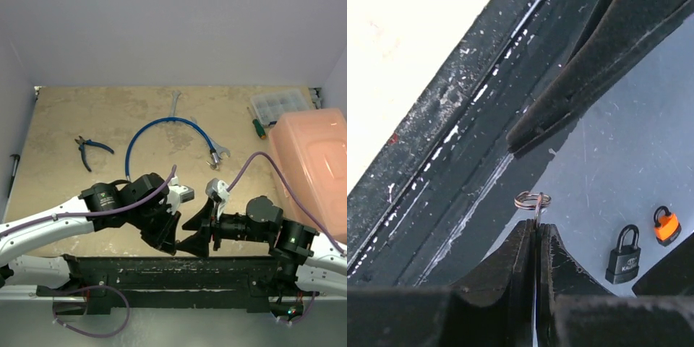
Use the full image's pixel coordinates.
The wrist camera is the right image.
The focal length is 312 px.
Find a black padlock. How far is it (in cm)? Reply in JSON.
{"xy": [624, 255], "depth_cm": 46.3}
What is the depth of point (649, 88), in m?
0.403
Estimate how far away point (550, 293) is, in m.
0.068
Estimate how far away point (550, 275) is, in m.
0.082
